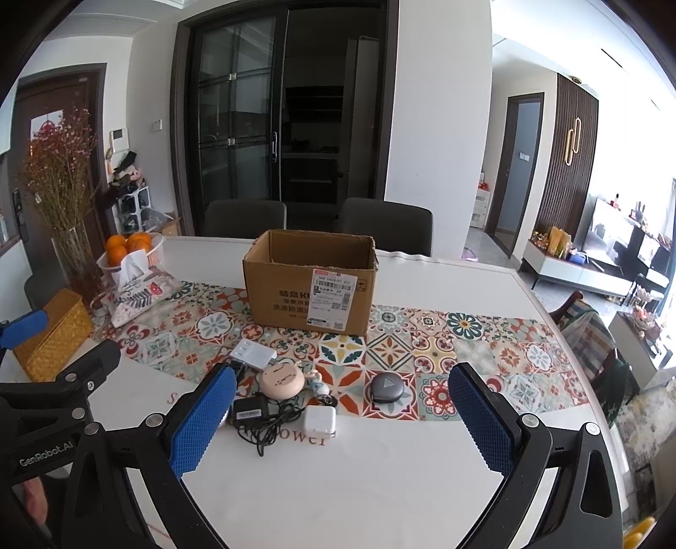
Find the distance between the open cardboard box at (313, 281) and the camera. Tell me briefly.
0.440 m from the camera.

Find the distance between the white cube charger at (320, 420) and the camera. Tell me briefly.
0.332 m from the camera.

Find the distance between the pink round case at (282, 380) and the camera. Tell me briefly.
0.374 m from the camera.

Find the distance between the white flat hub at (254, 354) and the camera. Tell me briefly.
0.438 m from the camera.

Find the distance between the grey round case at (387, 387) and the camera. Tell me briefly.
0.386 m from the camera.

